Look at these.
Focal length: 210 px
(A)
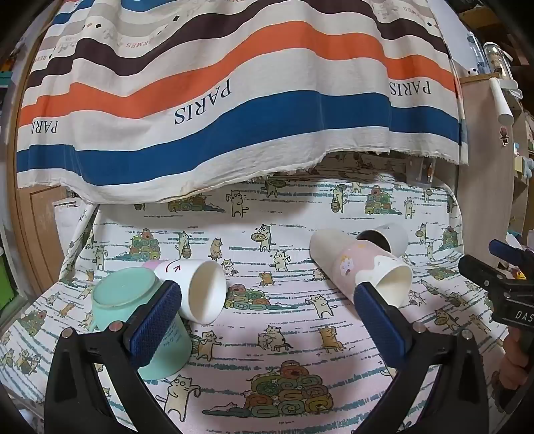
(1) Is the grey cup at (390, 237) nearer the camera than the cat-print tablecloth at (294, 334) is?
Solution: nope
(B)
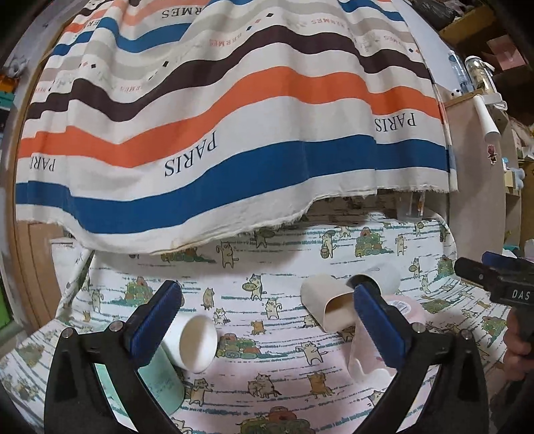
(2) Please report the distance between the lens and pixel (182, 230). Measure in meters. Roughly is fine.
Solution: 0.30 metres
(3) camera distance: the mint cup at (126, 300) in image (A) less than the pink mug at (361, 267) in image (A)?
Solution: yep
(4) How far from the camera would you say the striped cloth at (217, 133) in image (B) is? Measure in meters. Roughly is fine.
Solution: 0.30 metres
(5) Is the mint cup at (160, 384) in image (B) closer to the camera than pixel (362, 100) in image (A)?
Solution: yep
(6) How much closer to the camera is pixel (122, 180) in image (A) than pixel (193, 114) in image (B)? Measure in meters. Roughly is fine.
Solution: 0.06 metres
